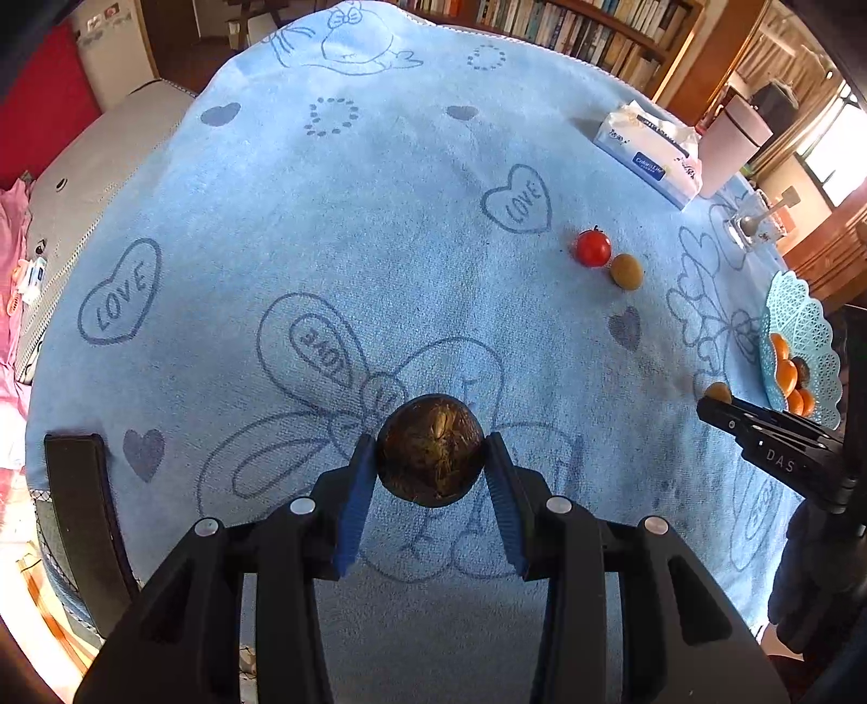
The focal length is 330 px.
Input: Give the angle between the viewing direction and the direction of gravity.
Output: 20 deg
